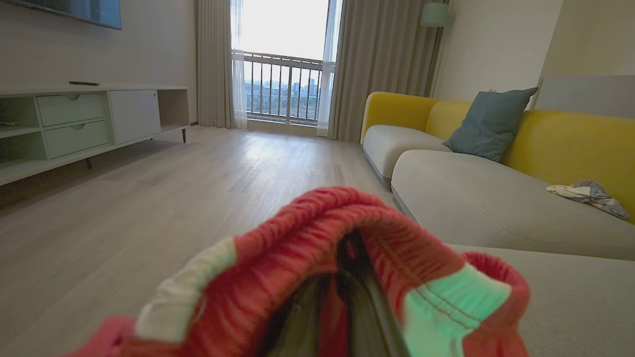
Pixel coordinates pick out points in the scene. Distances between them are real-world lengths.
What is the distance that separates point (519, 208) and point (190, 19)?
347.7 centimetres

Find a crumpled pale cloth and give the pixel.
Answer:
(588, 193)

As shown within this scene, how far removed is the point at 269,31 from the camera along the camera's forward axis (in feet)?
11.148

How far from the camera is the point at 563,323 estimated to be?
0.329m

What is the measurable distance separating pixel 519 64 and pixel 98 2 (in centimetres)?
282.3

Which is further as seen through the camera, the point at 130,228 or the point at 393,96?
the point at 393,96

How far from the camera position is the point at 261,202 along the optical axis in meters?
1.512

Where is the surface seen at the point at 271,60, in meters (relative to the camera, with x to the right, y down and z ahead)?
(-0.580, -1.484, 3.510)

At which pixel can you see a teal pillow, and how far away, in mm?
(491,124), 1494 mm

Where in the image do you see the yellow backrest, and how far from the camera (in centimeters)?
(588, 147), 101.0 centimeters

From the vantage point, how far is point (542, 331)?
0.313 meters

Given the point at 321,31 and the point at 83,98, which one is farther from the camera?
the point at 321,31

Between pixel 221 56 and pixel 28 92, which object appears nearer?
pixel 28 92

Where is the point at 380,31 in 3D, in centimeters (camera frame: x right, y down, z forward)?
(74.9, -176.0, 326.8)

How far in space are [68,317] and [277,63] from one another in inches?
131.26

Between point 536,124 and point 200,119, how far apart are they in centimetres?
337.3

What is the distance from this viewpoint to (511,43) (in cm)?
200.4

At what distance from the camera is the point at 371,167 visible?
2397mm

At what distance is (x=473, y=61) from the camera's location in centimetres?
251.4

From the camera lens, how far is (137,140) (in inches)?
72.18
